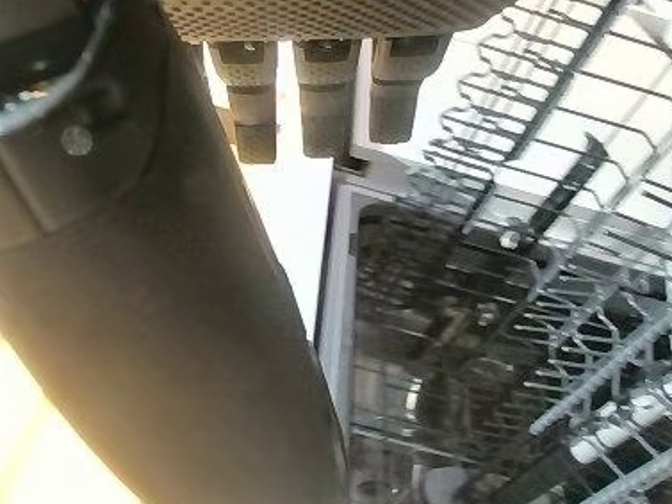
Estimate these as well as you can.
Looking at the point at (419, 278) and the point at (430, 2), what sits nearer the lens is the point at (430, 2).
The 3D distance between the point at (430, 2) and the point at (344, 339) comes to 38.0 cm.
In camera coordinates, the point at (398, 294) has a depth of 59.9 cm.
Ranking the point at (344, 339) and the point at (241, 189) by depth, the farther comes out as the point at (344, 339).
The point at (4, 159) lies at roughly 4.9 cm from the camera.
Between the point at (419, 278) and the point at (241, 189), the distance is 55.5 cm.
